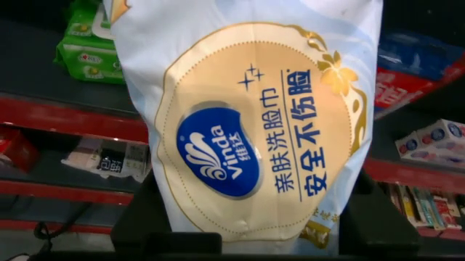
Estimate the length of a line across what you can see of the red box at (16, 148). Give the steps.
Real size ≈ 7.5 cm
Edges: (11, 164), (21, 134)
Apparent size = √((21 − 11)² + (164 − 134)²) = 32 px
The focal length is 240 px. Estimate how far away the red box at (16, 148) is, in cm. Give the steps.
Distance = focal length × real size ÷ apparent size = 240 × 7.5 ÷ 32 = 56.2 cm
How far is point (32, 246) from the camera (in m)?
0.921
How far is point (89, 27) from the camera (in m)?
0.308
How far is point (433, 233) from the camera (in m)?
0.888
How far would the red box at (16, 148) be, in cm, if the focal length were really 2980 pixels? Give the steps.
Distance = focal length × real size ÷ apparent size = 2980 × 7.5 ÷ 32 = 698.4 cm
